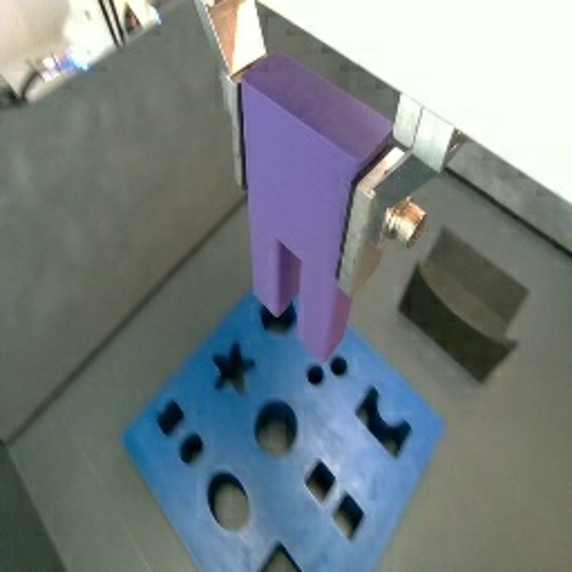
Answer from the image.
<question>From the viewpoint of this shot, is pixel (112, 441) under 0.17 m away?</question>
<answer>No.</answer>
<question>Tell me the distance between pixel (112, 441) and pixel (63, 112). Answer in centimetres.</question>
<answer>~28.0 cm</answer>
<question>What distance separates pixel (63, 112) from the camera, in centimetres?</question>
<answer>It's roughly 38.7 cm from the lens.</answer>
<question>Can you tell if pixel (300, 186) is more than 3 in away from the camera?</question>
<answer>Yes.</answer>
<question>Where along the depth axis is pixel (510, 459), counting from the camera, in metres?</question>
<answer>Somewhere near 0.381 m.</answer>
